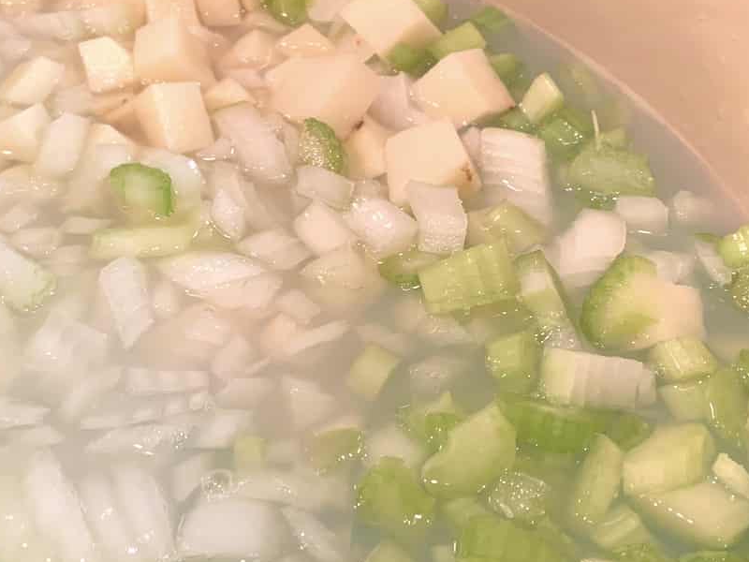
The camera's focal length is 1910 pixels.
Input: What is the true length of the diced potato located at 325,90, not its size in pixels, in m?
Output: ~0.02 meters.
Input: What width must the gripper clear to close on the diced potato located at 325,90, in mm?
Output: ~15 millimeters.
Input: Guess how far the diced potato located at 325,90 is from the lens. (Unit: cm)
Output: ~42 centimeters.
